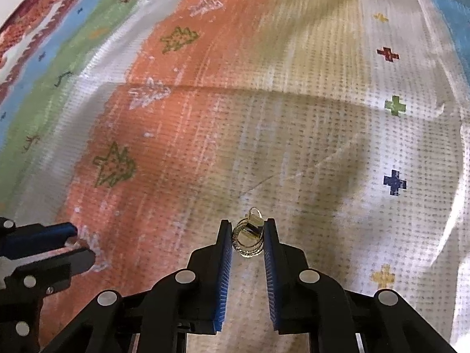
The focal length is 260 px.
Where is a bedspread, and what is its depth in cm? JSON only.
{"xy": [335, 71], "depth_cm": 17.4}
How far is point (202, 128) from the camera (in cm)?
17.3
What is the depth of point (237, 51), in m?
0.20
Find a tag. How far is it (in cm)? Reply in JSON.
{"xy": [248, 239], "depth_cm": 12.4}
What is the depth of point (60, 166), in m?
0.18
